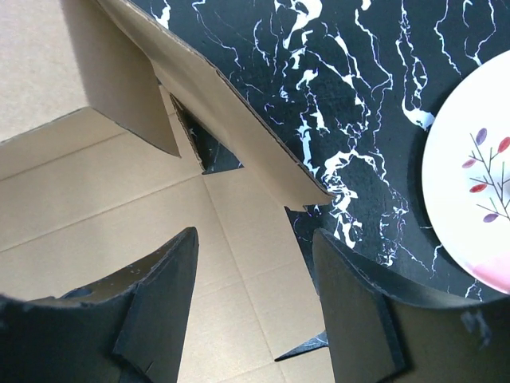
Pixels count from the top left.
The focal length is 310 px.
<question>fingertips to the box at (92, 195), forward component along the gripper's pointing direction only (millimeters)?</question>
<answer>about 102 mm</answer>
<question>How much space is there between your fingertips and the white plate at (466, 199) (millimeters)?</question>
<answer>about 207 mm</answer>
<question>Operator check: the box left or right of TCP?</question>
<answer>left</answer>
